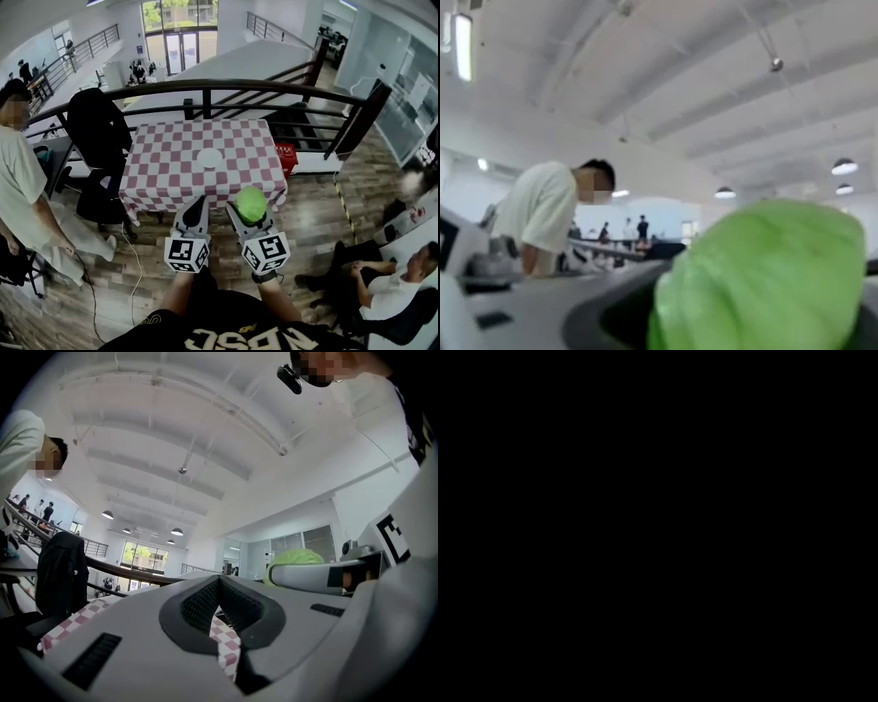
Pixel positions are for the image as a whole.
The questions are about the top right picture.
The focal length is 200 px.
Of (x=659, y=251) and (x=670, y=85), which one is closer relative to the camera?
(x=659, y=251)

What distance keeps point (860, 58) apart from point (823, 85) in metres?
0.833

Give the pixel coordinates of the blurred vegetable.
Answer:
[756,316]

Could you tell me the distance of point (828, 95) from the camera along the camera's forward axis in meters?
2.718

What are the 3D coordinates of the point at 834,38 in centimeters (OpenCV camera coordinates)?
(236.5, -202.8, 173.8)

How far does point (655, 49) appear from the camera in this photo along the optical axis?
2.689 metres

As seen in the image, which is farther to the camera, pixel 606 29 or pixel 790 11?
pixel 606 29

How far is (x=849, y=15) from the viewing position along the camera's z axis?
4.266 ft

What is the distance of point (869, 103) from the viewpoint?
242.7 centimetres

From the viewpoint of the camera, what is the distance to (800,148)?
4.500 metres

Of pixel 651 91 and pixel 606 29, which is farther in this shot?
pixel 651 91

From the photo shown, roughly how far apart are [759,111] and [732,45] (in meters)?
1.960

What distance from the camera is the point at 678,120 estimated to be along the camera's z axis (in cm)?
462.7

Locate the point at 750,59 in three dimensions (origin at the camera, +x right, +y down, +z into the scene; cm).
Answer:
(136.0, -185.3, 260.6)

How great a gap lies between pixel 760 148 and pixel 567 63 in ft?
15.644

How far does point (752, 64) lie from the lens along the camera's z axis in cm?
271.5

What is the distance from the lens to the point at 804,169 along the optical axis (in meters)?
5.030

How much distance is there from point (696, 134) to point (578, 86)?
289.4 centimetres
